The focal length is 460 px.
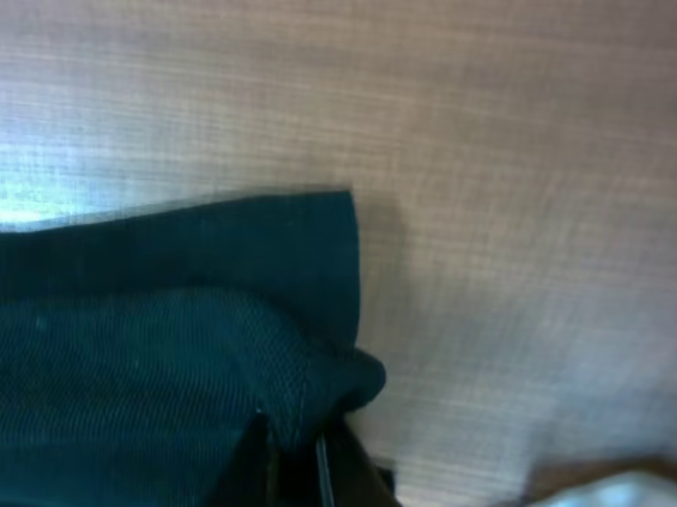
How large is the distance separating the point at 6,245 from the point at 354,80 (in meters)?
0.146

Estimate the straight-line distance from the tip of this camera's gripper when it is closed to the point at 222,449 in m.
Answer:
0.075

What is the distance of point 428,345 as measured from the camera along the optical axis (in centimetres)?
15.8

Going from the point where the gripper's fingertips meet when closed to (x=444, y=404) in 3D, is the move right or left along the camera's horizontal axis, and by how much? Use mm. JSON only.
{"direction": "right", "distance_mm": 43}

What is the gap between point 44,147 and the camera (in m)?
0.169

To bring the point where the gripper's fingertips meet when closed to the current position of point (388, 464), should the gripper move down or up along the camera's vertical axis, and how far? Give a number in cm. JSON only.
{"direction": "down", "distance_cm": 3.7}

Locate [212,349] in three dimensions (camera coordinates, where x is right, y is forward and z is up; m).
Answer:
(-0.043, 0.154, -0.033)

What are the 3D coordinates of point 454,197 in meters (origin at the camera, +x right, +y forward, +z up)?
(0.040, 0.161, 0.019)

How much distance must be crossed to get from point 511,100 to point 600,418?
11.0 centimetres

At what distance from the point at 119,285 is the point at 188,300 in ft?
0.093

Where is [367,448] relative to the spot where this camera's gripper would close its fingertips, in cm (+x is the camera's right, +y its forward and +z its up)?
(1.7, 6.2, -3.2)

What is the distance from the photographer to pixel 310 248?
160mm

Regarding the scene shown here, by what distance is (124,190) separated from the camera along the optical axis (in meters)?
0.166

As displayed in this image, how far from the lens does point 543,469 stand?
0.506 ft

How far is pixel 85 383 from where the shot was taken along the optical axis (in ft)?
0.511

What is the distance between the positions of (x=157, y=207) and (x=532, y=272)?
135 mm

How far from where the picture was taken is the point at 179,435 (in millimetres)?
153

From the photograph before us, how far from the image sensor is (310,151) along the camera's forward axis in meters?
0.164

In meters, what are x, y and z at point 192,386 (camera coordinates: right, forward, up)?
(-0.050, 0.153, -0.046)

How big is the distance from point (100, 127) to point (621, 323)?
7.77 inches

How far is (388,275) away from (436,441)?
2.29 inches

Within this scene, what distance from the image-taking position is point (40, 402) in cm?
15.5
